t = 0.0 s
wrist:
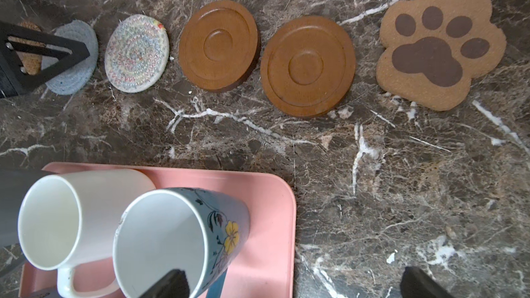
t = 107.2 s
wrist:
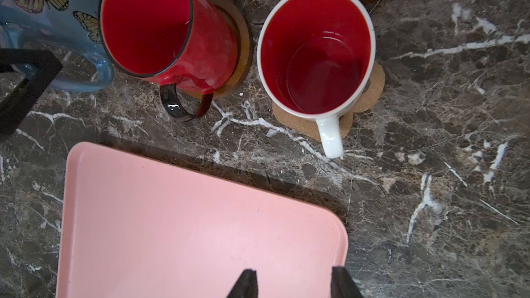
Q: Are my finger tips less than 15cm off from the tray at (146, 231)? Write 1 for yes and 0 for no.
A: 0
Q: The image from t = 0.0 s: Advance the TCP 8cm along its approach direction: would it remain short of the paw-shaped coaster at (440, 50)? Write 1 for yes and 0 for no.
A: 1
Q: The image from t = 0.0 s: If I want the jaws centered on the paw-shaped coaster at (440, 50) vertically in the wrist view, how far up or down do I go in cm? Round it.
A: Up 7cm
